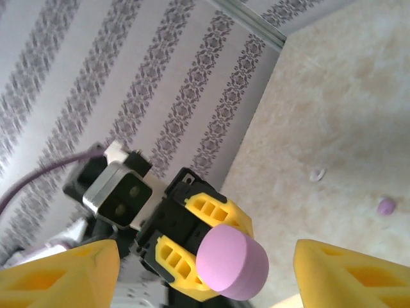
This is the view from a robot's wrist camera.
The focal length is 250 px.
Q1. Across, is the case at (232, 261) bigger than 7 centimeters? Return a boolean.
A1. False

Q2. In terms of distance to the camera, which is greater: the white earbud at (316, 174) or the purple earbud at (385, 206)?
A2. I'd go with the white earbud.

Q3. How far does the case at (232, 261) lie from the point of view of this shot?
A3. The camera is 15.2 centimeters from the case at (232, 261).

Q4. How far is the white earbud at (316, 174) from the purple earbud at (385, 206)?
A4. That's roughly 14.3 centimeters.

